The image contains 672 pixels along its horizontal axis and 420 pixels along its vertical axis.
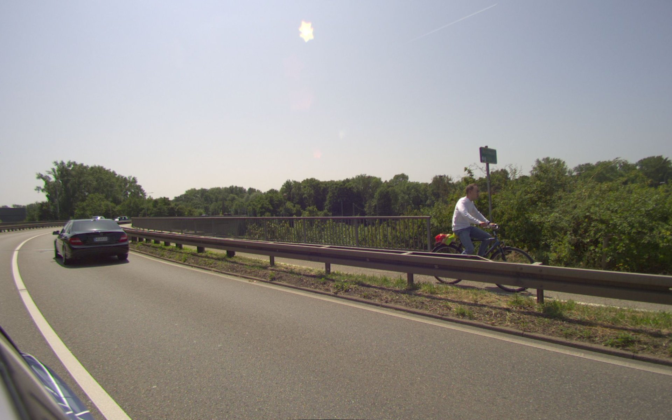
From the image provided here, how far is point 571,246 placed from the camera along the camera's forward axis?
21.4 ft

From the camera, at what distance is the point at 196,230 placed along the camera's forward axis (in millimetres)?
18486

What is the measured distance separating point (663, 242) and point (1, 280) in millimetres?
13965

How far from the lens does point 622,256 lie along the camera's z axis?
6.29m

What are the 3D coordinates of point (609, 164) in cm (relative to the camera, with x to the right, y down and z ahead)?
(646, -99, 810)

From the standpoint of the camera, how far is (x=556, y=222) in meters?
7.49

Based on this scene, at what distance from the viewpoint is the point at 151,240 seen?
14.3 metres

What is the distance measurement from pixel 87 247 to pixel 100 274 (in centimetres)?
93

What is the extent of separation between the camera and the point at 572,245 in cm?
658

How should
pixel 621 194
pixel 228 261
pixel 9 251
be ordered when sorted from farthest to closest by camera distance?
pixel 9 251, pixel 228 261, pixel 621 194

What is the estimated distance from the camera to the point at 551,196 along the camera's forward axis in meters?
7.92

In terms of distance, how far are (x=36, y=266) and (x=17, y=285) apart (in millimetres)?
4057

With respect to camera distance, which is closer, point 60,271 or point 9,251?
point 60,271

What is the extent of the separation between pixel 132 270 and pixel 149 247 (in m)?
4.94

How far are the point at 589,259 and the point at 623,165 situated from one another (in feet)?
9.40

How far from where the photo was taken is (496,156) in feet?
27.0

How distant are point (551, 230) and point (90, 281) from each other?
10.4 m

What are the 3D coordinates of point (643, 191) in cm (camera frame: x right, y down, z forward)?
(627, -34, 699)

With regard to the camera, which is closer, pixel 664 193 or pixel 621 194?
pixel 664 193

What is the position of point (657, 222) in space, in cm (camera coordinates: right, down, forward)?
(573, 23, 612)

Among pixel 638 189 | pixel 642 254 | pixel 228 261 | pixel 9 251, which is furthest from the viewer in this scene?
pixel 9 251

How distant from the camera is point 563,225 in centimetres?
719

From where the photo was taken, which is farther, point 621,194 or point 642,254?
point 621,194
